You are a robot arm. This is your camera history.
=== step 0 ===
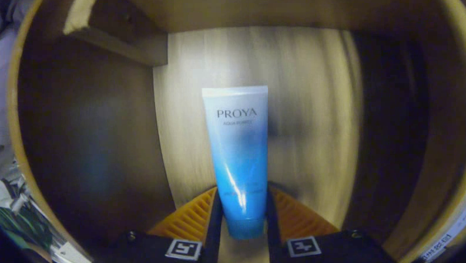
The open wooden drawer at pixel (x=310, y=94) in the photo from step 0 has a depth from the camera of 137mm.
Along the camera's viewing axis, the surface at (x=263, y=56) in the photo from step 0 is 132mm out.
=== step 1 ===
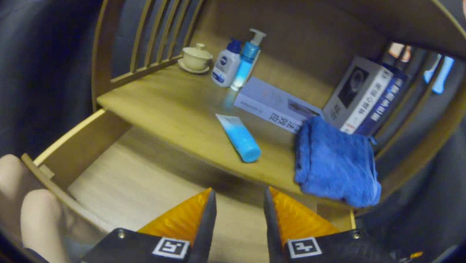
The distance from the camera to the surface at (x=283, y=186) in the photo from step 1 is 284mm.
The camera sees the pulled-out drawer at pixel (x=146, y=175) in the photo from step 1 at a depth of 355mm.
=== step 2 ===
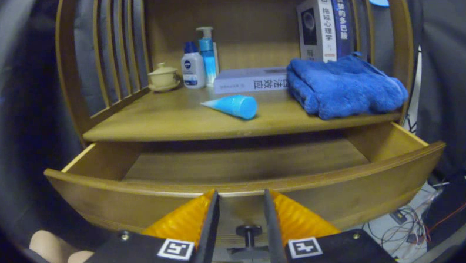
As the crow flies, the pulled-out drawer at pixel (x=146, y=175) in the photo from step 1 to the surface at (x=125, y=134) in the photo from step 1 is 142mm.
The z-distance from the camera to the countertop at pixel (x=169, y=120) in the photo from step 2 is 311mm.
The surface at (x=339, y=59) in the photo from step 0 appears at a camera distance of 129mm.
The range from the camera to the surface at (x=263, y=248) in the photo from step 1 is 297mm.
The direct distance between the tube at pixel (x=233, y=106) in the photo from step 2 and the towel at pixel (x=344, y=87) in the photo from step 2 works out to 160mm.
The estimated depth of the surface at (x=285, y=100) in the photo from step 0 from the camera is 138mm.
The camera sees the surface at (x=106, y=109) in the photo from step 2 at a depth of 372mm.
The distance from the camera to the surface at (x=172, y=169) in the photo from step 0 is 152mm.
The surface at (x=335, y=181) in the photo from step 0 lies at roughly 149mm from the camera.
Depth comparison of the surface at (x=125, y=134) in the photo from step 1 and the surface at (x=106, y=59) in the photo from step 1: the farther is the surface at (x=125, y=134) in the photo from step 1.
